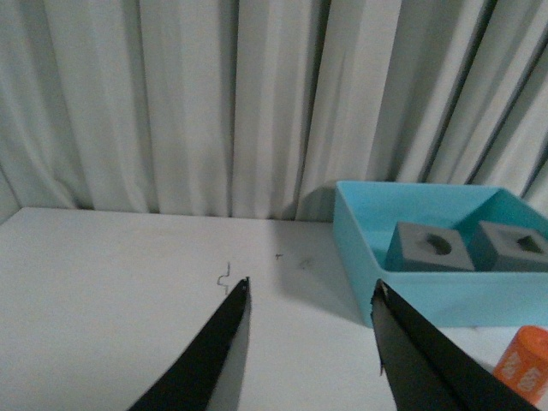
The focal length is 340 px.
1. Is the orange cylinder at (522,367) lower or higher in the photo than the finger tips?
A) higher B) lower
B
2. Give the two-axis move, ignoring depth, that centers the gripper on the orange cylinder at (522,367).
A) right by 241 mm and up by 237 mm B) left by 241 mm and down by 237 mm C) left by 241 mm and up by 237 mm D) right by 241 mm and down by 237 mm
D
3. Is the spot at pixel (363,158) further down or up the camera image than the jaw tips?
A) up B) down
A
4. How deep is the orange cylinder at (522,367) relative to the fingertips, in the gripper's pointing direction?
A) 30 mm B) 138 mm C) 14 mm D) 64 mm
B
